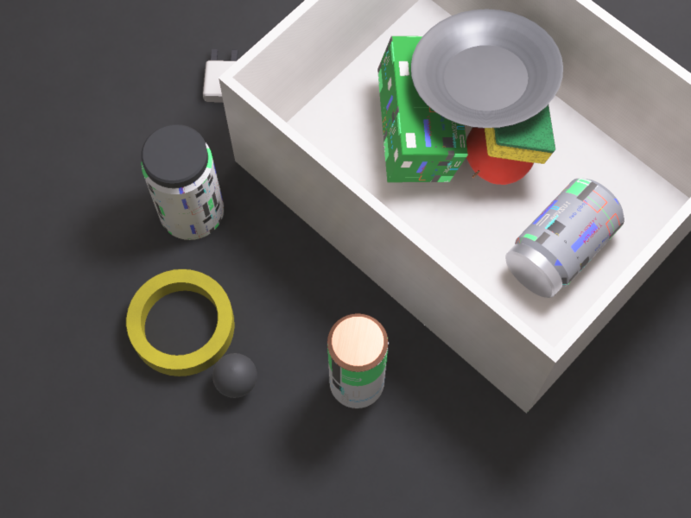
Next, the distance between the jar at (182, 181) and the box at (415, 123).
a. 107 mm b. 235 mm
b
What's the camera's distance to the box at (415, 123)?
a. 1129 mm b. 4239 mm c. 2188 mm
a
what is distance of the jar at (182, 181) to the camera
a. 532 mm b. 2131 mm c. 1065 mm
c
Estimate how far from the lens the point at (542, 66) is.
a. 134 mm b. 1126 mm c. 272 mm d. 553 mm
b
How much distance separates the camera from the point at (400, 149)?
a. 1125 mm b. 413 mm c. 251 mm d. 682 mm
a
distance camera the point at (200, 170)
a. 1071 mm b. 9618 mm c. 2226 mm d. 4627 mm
a
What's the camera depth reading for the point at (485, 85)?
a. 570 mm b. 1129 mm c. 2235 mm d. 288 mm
b
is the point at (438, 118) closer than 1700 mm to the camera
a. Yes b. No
a
